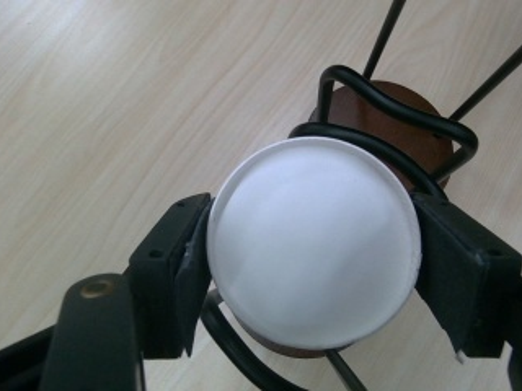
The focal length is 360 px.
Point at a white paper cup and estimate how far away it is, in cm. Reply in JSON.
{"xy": [312, 246], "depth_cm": 8.5}
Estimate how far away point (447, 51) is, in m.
0.284
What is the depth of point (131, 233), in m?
0.249
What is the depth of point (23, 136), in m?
0.270
